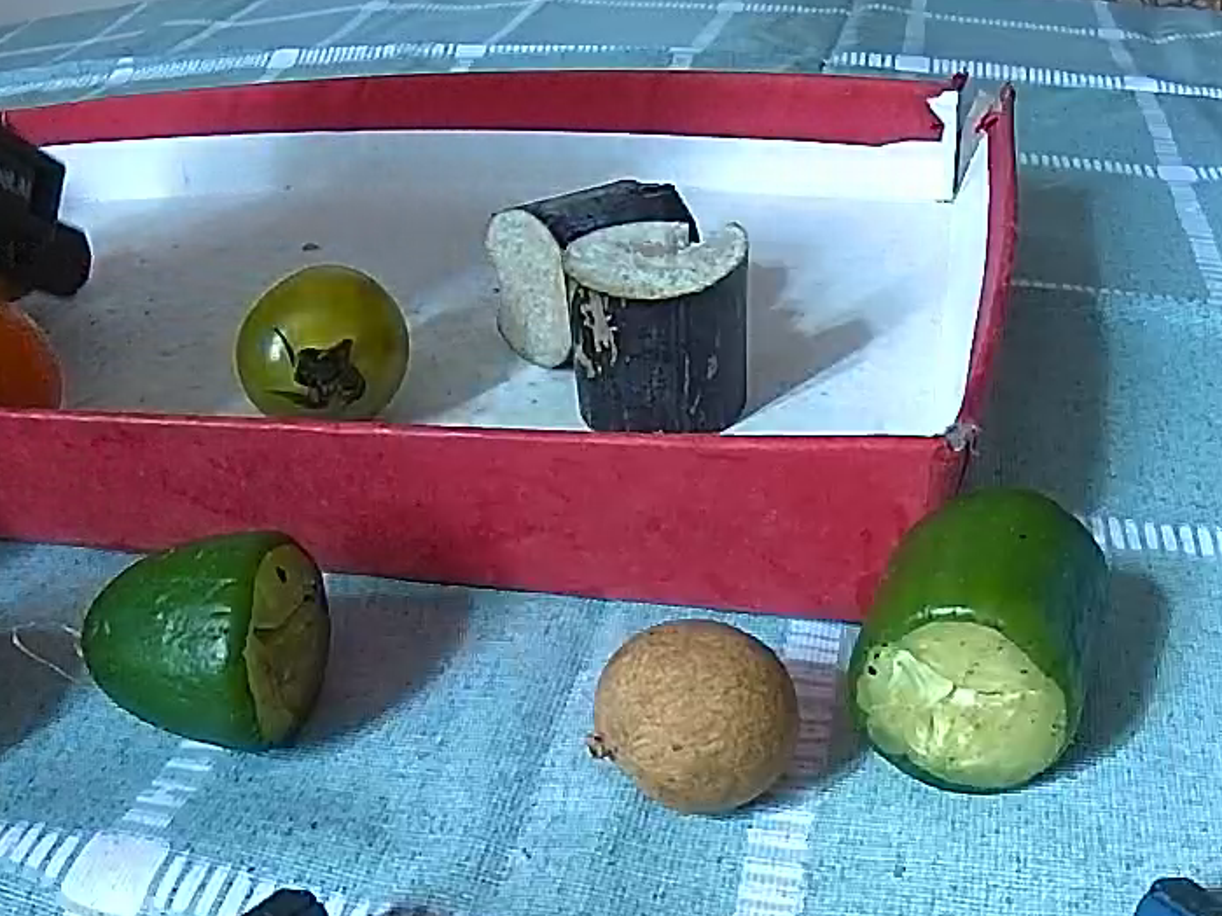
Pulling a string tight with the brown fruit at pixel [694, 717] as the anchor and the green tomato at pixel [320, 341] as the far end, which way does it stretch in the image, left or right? Left
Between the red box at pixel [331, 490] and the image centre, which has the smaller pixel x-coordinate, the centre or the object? The object
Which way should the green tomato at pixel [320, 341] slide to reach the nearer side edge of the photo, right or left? Left
